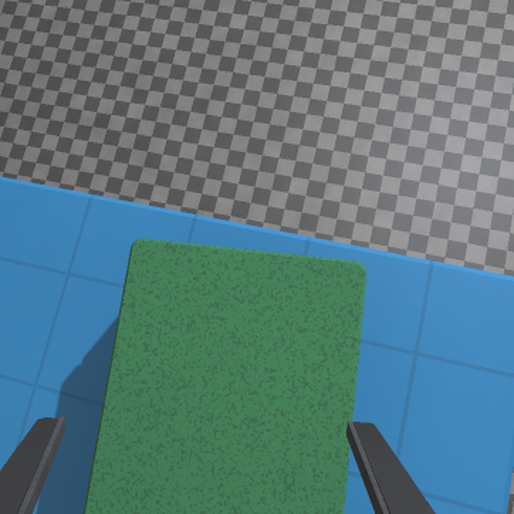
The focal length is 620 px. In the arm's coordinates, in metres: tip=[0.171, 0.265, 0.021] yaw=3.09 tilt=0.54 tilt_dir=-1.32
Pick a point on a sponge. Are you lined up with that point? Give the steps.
Sponge: pixel (229, 384)
Going straight down, the gripper lands at: (222, 421)
Gap right in the picture ≈ 0.001 m
Gap up in the picture ≈ 0.010 m
Picture right, in the arm's axes = (cos(yaw), sin(yaw)) = (cos(3.09), sin(3.09)) = (-0.999, 0.052)
Picture up, in the arm's axes = (-sin(yaw), cos(yaw)) = (-0.052, -0.999)
Move = gap right * picture right + gap up * picture up = 0.001 * (-0.999, 0.052) + 0.010 * (-0.052, -0.999) = (-0.002, -0.010) m
New position = tip + move = (0.171, 0.265) + (-0.002, -0.010) = (0.169, 0.255) m
Distance to move = sqrt((-0.002)^2 + (-0.010)^2) = 0.010 m
Lined up (within 0.02 m)? 0.010 < 0.02, so yes
